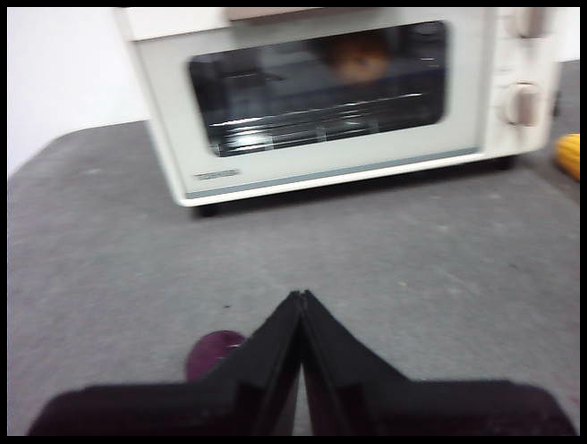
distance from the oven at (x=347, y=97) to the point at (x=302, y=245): 14 cm.
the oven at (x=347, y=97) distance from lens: 36 cm.
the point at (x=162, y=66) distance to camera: 33 cm.
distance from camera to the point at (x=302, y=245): 36 cm.
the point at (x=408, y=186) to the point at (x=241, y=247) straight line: 18 cm.
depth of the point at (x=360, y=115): 37 cm.
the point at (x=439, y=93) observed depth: 37 cm.
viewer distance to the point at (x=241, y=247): 37 cm.
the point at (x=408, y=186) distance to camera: 42 cm.
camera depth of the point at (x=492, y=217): 36 cm.
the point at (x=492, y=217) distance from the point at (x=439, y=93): 12 cm.
